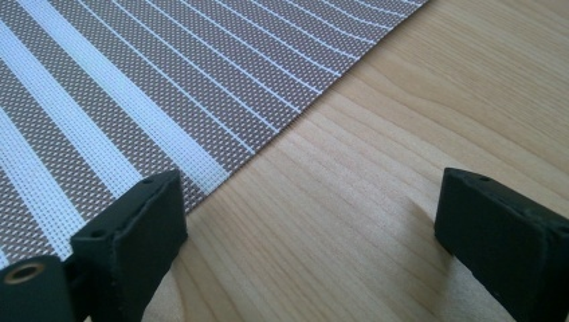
From the camera, pixel (544, 38) is more distant than pixel (26, 205) by 2.8 centimetres.
distance from pixel (270, 81) to pixel (544, 38) is roughly 13.0 centimetres
By my estimate, pixel (518, 105) is 11.9 centimetres from the camera.
